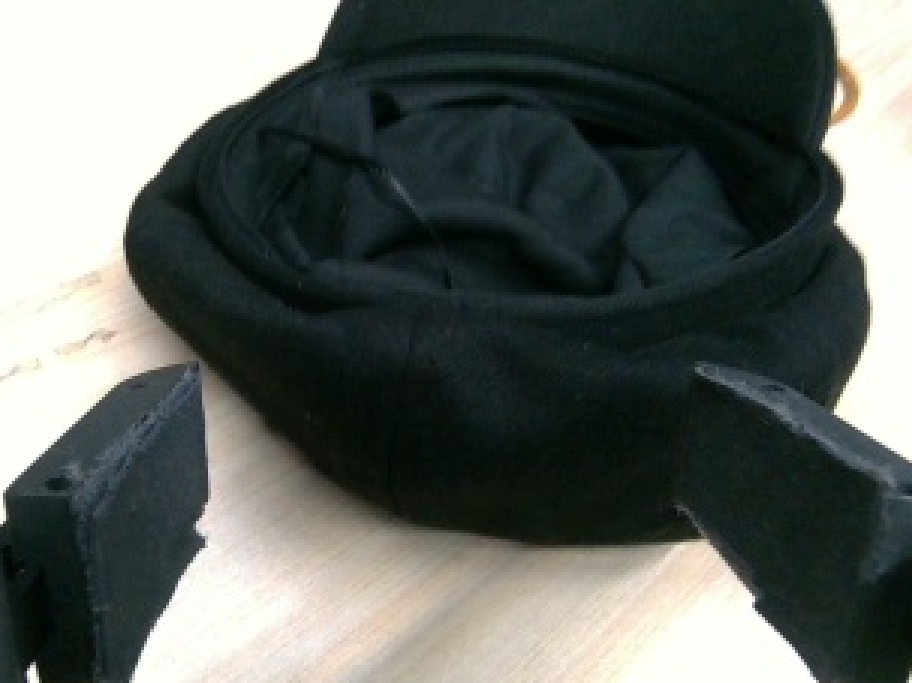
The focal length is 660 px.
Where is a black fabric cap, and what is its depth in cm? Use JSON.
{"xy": [498, 218], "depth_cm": 20.0}
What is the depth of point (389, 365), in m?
0.143
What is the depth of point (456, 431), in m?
0.145
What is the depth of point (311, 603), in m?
0.163
